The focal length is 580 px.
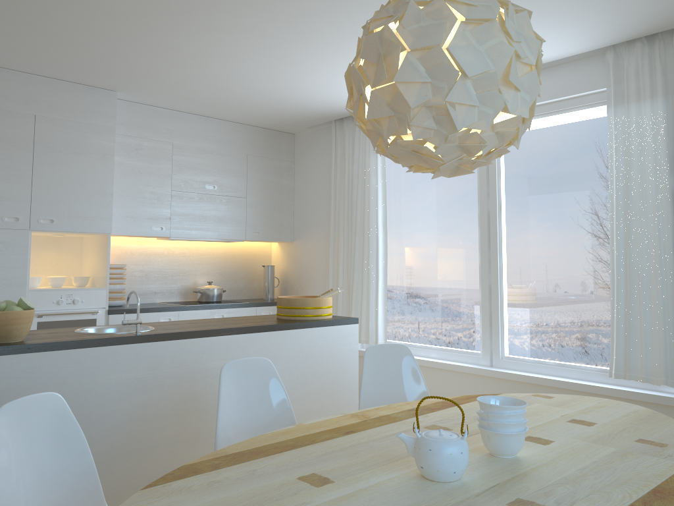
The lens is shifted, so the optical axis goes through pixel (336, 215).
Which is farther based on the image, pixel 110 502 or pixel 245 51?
pixel 245 51

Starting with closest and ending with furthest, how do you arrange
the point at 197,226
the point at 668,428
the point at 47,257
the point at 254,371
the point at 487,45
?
the point at 487,45 < the point at 668,428 < the point at 254,371 < the point at 47,257 < the point at 197,226

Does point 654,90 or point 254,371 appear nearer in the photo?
point 254,371

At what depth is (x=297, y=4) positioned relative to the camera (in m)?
3.16

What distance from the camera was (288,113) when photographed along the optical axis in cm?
540

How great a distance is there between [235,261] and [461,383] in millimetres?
2697

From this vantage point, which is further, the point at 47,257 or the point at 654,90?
the point at 47,257

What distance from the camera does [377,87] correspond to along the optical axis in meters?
1.76

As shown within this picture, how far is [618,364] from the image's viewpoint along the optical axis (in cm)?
356

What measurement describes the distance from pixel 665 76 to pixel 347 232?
2.87 m

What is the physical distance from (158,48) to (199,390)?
2.18 m

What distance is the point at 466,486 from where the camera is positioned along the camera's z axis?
1.50 meters

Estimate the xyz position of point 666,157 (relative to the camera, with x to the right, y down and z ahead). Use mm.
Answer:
(1944, -348, 3438)

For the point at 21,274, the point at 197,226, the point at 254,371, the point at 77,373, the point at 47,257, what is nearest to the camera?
the point at 254,371

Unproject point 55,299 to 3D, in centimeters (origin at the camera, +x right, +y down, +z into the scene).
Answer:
(-209, 62, 434)

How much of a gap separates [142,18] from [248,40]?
645 millimetres

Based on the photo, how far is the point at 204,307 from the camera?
515 centimetres

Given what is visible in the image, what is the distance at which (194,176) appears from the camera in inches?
212

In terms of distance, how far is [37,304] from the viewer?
4.25 meters

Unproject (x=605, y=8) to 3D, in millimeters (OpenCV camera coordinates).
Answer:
(1474, -1135, 3193)

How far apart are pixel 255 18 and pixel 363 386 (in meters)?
2.10

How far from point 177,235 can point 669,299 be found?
12.6 ft

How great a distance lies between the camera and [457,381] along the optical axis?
452 cm
